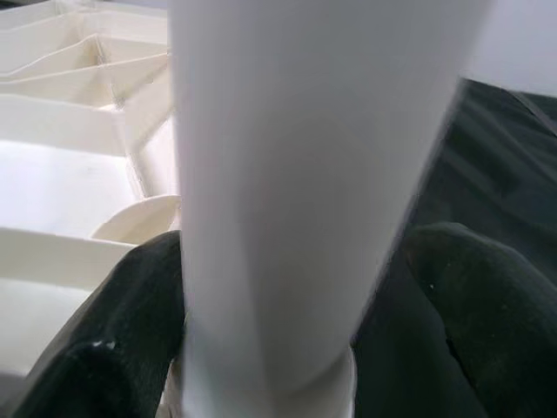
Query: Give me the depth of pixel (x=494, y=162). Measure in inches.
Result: 13.5
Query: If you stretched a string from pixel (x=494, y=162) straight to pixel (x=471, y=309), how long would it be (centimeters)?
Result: 32.8
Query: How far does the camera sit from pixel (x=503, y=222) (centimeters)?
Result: 26.6
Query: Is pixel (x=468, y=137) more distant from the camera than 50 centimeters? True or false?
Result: false
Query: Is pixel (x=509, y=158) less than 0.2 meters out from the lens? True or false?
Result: false
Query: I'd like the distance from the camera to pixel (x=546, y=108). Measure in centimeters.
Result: 44.3
